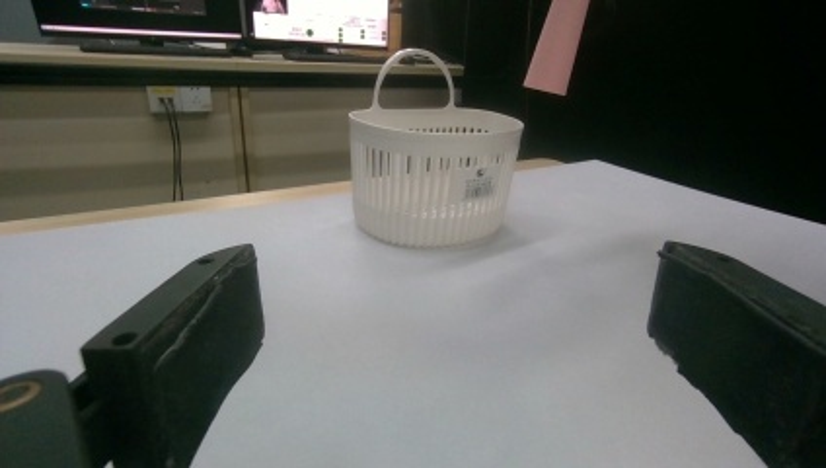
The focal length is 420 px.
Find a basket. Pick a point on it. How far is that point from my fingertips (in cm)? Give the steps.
Where the fingertips would meet: at (450, 262), depth ~ 11.4 cm
Basket: at (431, 155), depth ~ 32.1 cm
Forward = object depth - fingertip depth = 32.1 - 11.4 = 20.7 cm
Right of the fingertips ~ 0.3 cm
Down from the fingertips ~ -6.7 cm
Total distance = sqrt(forward**2 + right**2 + down**2) = sqrt(20.7**2 + 0.3**2 + (-6.7)**2) = 21.8 cm
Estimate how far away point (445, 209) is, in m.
0.345
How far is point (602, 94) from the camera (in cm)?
114.5
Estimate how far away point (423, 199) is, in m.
0.339
